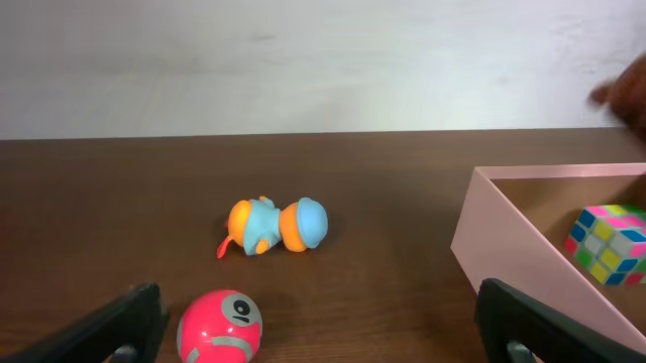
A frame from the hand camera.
- closer to gripper tips (the duck toy at x=260, y=225, the cube at x=607, y=238): duck toy
